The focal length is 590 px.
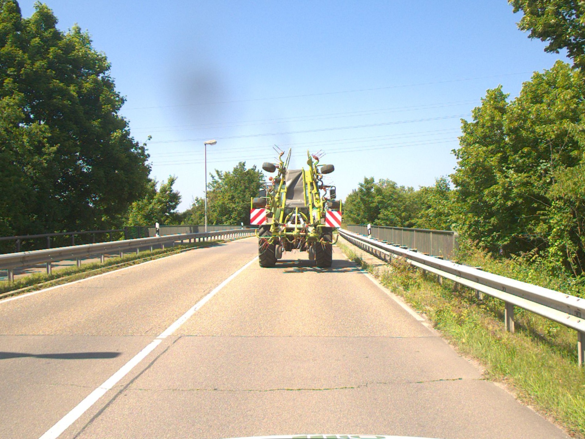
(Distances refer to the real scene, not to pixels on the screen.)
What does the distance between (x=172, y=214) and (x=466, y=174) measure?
3862 centimetres

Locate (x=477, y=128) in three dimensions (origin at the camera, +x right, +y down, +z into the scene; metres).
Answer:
(5.83, -2.73, 18.45)

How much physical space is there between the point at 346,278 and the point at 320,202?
2728 millimetres

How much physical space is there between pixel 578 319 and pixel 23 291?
33.4 ft

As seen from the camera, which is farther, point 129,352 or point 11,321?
point 11,321

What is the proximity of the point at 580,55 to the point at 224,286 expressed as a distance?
26.0ft

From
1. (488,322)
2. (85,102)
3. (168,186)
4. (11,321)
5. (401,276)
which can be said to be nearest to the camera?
(488,322)

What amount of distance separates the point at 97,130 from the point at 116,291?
60.5 ft

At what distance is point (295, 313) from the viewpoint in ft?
30.1

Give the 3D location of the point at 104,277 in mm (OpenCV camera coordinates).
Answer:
(-4696, 1378, 14870)

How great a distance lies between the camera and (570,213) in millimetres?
15339

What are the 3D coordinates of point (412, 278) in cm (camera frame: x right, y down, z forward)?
(244, 115, 1194)

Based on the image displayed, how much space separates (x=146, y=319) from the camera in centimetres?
856

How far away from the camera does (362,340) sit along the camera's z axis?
711cm

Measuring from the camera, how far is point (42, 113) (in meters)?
30.2

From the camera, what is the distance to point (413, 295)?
34.9 ft

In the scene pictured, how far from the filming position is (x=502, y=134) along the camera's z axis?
17.9 meters

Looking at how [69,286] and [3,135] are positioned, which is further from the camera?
[3,135]

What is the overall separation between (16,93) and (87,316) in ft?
62.4

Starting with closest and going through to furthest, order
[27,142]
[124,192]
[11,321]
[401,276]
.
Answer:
[11,321] → [401,276] → [27,142] → [124,192]

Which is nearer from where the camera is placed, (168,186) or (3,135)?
(3,135)

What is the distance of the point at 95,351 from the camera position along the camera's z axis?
655 cm

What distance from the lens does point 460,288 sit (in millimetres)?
10299
